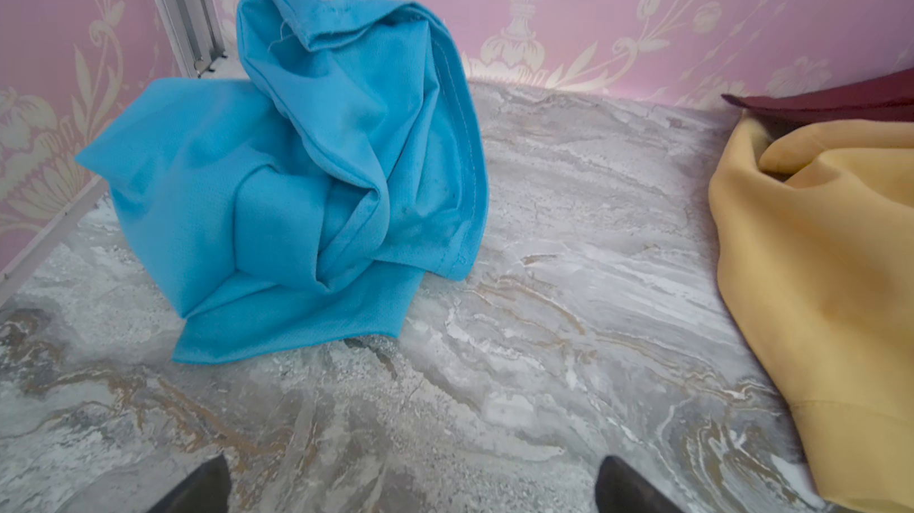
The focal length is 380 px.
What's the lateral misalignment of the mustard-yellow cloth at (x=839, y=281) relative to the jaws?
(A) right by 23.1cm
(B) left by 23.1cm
(A) right by 23.1cm
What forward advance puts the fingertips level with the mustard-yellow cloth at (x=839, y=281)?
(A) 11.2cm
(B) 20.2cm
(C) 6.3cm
(A) 11.2cm
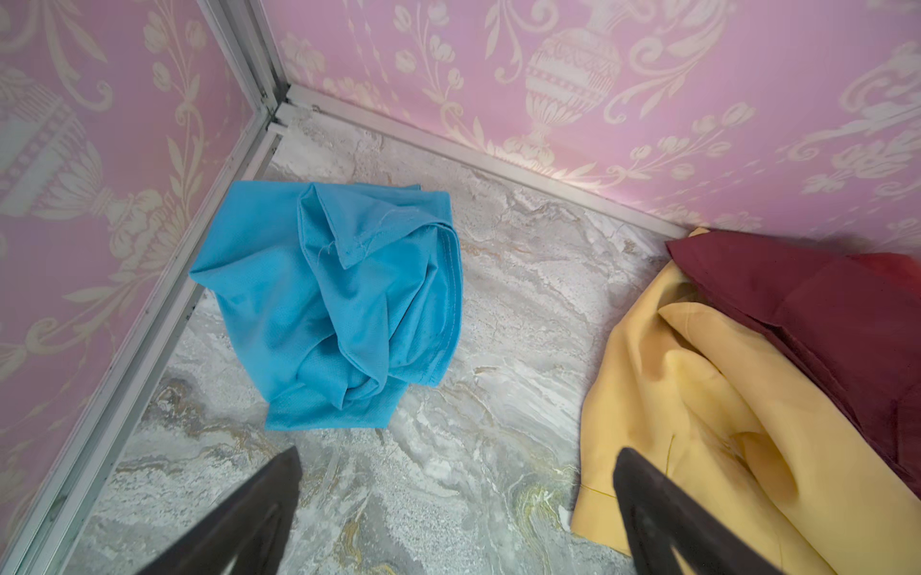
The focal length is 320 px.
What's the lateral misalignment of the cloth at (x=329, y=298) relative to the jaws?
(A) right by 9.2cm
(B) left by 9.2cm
(B) left by 9.2cm
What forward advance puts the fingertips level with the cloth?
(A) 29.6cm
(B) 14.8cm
(B) 14.8cm
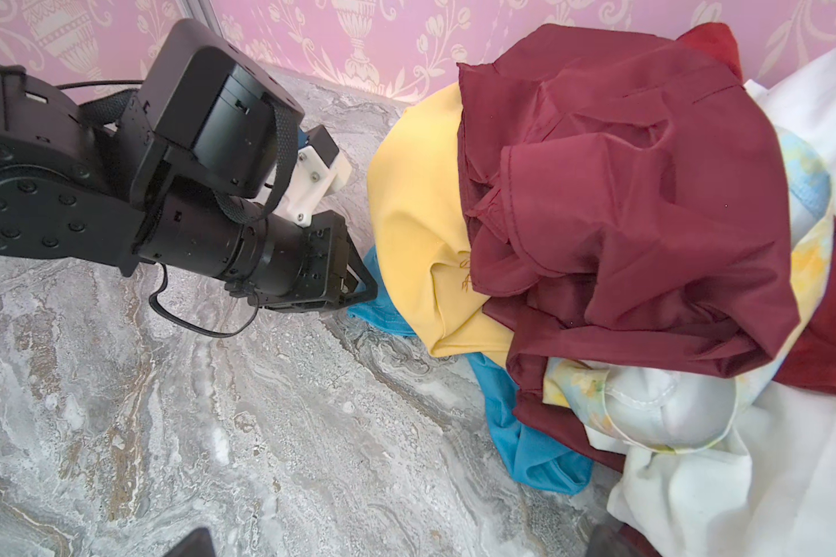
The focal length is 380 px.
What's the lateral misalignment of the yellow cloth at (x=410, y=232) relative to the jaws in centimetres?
right by 1.5cm
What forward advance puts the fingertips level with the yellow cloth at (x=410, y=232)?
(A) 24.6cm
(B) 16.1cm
(A) 24.6cm
